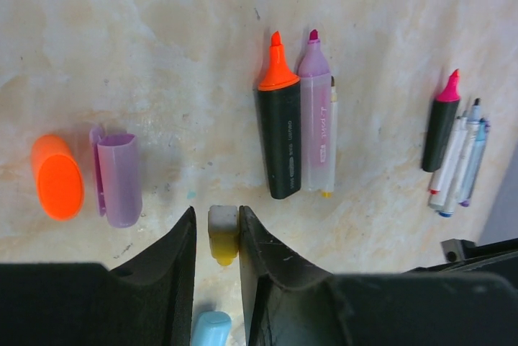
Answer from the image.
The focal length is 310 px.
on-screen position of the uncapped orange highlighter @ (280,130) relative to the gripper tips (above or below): above
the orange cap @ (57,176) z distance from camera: 11.0 cm
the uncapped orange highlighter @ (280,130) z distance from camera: 18.1 cm
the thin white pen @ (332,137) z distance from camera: 21.2 cm
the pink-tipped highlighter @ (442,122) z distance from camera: 29.2 cm
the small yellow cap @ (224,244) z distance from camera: 13.0 cm
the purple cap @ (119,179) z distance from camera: 13.1 cm
